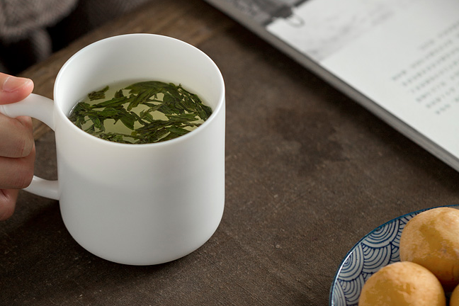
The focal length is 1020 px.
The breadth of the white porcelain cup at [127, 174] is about 9.7 cm.
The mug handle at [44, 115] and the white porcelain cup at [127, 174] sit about 5.9 cm from each other.
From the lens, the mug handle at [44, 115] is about 50.8 cm away.
